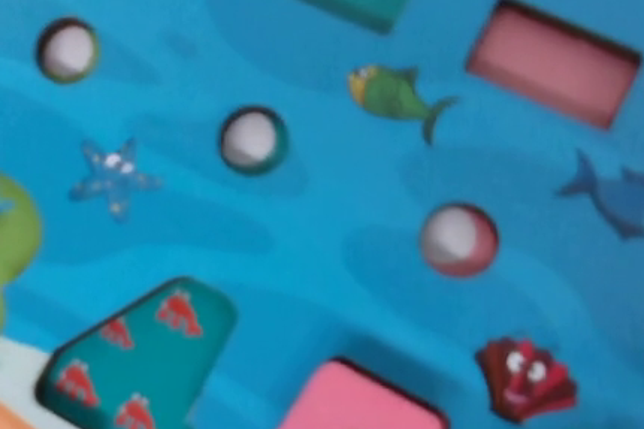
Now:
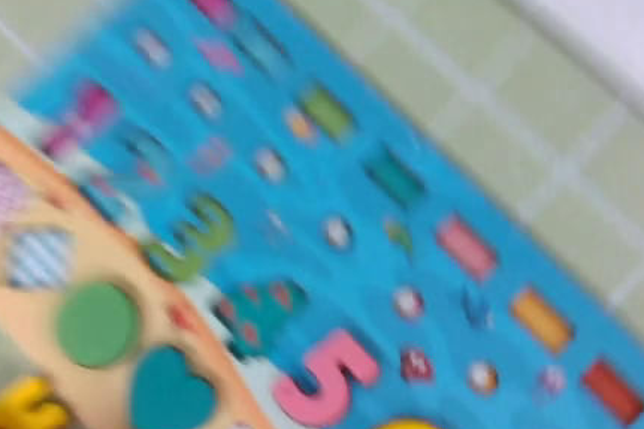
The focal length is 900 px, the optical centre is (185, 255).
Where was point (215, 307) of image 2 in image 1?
[51, 391]
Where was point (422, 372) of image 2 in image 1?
[541, 386]
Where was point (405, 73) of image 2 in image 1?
out of view
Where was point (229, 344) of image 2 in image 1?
out of view
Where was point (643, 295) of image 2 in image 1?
out of view
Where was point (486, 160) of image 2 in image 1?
out of view
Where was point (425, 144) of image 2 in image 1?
out of view
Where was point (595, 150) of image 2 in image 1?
out of view
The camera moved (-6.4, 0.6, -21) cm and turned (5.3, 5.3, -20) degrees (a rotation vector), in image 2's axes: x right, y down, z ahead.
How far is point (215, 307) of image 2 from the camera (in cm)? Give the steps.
Match in image 1: (51, 391)
Lens distortion: small
Without the rotation = (51, 391) rotated by (-5.3, -5.3, 20) degrees = (-92, 408)
Disparity in x = -92 - 215 = -307 px
Pixels from centre = -92 - 185 = -277 px
Depth = (focal length × move right - pixels from centre × move ahead) / disparity = (900 × (-6.4) - (-277) × (-21)) / (-307) = (-5760 - 5817) / (-307) = -11577 / (-307) = 37.7 cm
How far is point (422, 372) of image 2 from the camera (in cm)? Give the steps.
Match in image 1: (541, 386)
Lens distortion: small
Without the rotation = (541, 386) rotated by (-5.3, -5.3, 20) degrees = (377, 566)
Disparity in y = 566 - 372 = 194 px
Pixels from centre = 566 - 255 = 311 px
Depth = (focal length × move down - pixels from centre × move ahead) / disparity = (900 × 0.6 - 311 × (-21)) / 194 = (540 - (-6531)) / 194 = 7071 / 194 = 36.4 cm
